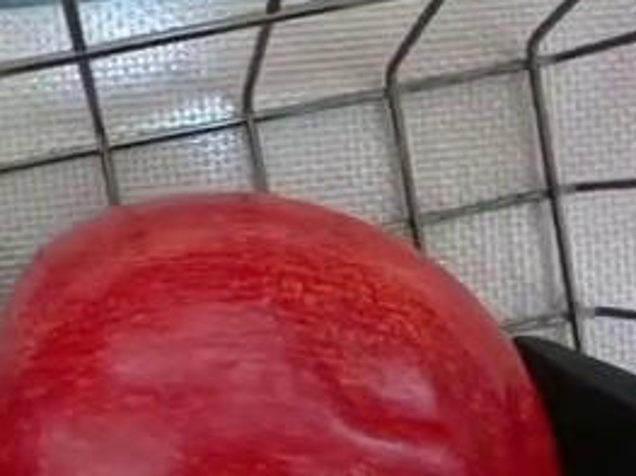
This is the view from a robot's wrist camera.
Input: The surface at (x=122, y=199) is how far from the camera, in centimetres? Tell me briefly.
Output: The range from the camera to the surface at (x=122, y=199) is 14.6 cm.
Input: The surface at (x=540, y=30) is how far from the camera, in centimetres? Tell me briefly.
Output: The range from the camera to the surface at (x=540, y=30) is 16.3 cm.
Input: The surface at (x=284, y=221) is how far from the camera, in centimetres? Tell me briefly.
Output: The range from the camera to the surface at (x=284, y=221) is 8.7 cm.
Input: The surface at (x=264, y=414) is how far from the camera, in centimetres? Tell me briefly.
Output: The range from the camera to the surface at (x=264, y=414) is 7.4 cm.
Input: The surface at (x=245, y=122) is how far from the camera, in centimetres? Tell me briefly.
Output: The range from the camera to the surface at (x=245, y=122) is 15.1 cm.
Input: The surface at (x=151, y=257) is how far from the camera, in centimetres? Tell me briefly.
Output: The range from the camera to the surface at (x=151, y=257) is 8.0 cm.
